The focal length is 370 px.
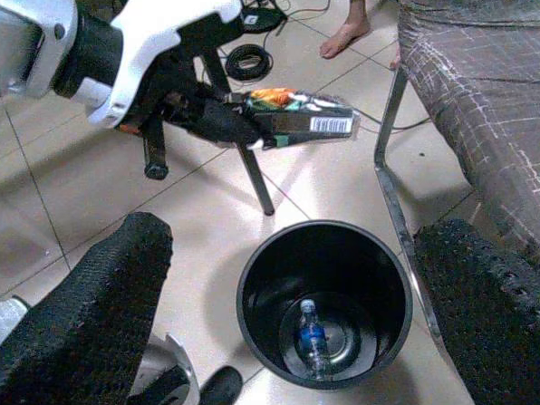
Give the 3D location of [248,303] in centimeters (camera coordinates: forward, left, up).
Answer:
(56.1, 3.3, -15.4)

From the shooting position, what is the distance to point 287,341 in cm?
68.6

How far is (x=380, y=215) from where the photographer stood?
0.816m

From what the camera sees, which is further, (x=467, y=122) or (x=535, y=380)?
(x=467, y=122)

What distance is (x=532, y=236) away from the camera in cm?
33.2

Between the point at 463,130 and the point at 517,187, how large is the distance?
10.0 cm

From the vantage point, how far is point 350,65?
1080 mm

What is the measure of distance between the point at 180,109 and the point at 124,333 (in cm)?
15.7

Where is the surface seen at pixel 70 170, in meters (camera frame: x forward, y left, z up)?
(1.073, 0.587, 0.093)

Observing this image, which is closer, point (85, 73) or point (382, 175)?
point (85, 73)

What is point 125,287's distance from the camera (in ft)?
0.244

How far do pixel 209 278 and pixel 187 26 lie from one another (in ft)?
2.264

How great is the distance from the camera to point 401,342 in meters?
0.458

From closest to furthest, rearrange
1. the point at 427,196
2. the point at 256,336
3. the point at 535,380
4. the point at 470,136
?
the point at 535,380, the point at 470,136, the point at 256,336, the point at 427,196

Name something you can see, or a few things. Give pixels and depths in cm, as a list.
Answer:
- bin (324, 301): 71.4 cm

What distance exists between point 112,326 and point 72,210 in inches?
40.93

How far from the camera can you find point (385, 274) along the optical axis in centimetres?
54.6

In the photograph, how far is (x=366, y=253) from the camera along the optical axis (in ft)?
1.860
